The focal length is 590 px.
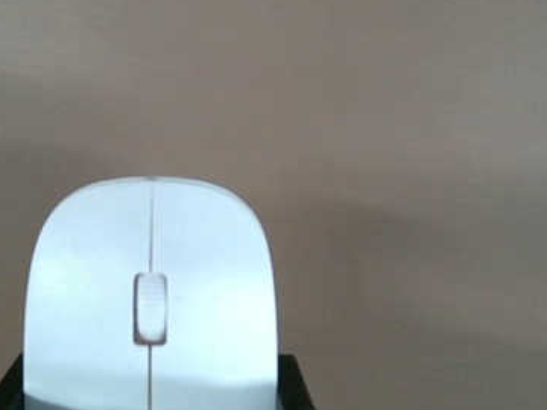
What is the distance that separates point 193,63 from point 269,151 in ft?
0.152

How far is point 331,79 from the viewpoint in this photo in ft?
0.757

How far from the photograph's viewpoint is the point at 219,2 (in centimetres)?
22.7

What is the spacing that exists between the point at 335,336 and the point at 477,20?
0.133 metres

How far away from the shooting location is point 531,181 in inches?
9.28

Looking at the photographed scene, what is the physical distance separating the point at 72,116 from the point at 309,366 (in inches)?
5.59

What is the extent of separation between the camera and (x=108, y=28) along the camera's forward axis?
228mm

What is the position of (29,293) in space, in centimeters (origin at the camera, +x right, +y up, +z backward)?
(-5.6, -2.0, -12.9)

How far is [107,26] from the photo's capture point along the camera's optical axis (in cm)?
22.8

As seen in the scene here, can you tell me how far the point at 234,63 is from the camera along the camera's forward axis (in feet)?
0.755

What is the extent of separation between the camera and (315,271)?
0.242 meters

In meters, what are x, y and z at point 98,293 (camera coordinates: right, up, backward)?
(-0.039, -0.020, -0.129)

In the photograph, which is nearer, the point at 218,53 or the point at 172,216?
the point at 172,216

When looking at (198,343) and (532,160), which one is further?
(532,160)

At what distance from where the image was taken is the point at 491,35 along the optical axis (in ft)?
0.748

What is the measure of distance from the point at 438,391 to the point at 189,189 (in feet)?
0.533

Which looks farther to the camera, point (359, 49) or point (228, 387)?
point (359, 49)
